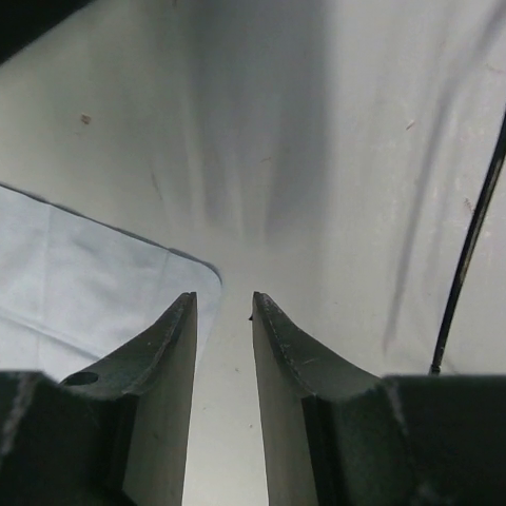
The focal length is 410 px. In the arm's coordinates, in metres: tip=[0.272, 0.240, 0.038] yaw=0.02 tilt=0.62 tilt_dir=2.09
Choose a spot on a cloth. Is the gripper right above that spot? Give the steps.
Cloth: pixel (59, 287)
Going straight down, the gripper lands at: (244, 275)
Offset right in the picture: about -0.095 m
Offset up in the picture: about -0.017 m
Picture right, in the arm's axes = (cos(yaw), sin(yaw)) = (cos(0.02), sin(0.02)) = (1.000, 0.020)
Picture up, in the arm's axes = (-sin(yaw), cos(yaw)) = (-0.020, 1.000)
Move = offset right * picture right + offset up * picture up = -0.095 * (1.000, 0.020) + (-0.017) * (-0.020, 1.000) = (-0.095, -0.019) m
New position = tip + move = (0.272, 0.240) + (-0.095, -0.019) = (0.177, 0.221) m
Distance to move = sqrt((-0.095)^2 + (-0.019)^2) = 0.097 m
Lined up (within 0.02 m)? 0.097 >= 0.02, so no
